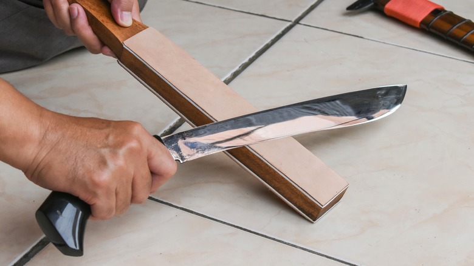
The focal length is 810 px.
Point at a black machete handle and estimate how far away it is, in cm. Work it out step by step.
Pixel: (65, 221)
Opposite edges: (51, 242), (155, 135)
Span in pixels = sqrt((155 - 51)^2 + (242 - 135)^2) = 149 px
Physical span ≈ 14.4 cm
Depth = focal length * physical span / span in pixels = 810 * 14.4 / 149 = 78.3 cm
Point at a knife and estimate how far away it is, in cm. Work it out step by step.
Pixel: (230, 136)
Opposite edges: (39, 221), (403, 85)
Span in pixels = sqrt((403 - 39)^2 + (221 - 85)^2) = 389 px
Physical span ≈ 43.5 cm
Depth = focal length * physical span / span in pixels = 810 * 43.5 / 389 = 90.6 cm
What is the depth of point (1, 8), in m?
1.19
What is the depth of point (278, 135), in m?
0.91
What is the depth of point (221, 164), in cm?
101.4
